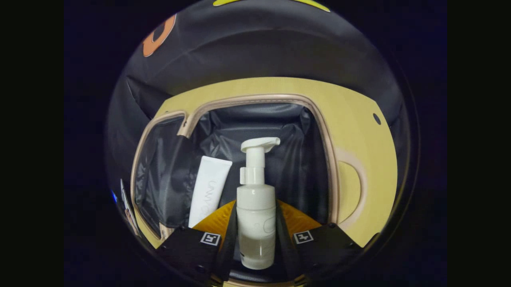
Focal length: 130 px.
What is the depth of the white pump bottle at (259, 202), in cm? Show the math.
Actual size ≈ 3.5 cm
Edge pixels: (236, 202), (275, 203)
Size in the image = √((275 − 236)² + (203 − 202)²) = 39 px
Distance from the camera = focal length × actual size ÷ size in the image = 130 × 3.5 ÷ 39 = 11.7 cm
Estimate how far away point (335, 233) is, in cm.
6.1
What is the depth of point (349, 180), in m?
0.199
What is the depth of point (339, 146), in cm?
23.1
